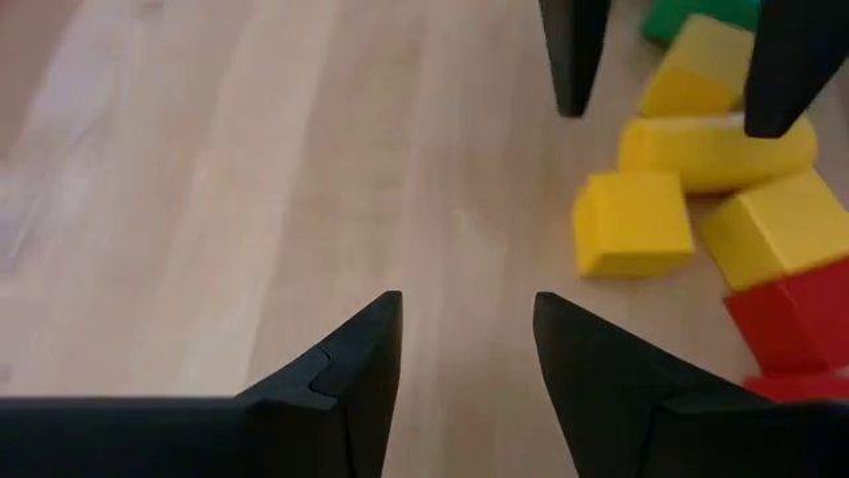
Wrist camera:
To slide the yellow cube seen at [629, 214] until it touches the yellow block seen at [776, 231], which way, right or left, must the yellow cube seen at [629, 214] be pushed as seen in the image?

Right.

If you stuck a marker halfway between the red block seen at [791, 311] and the yellow cube seen at [629, 214], which side of the marker would the red block seen at [791, 311] be on, left or right?

Right.

Which side of centre would the yellow block seen at [776, 231] appear on in a copy of this photo wrongly mirrored left-to-right once, right or left?

Left.

If the gripper must move away from the red block seen at [791, 311], should it shift left or right in this view?

Left.

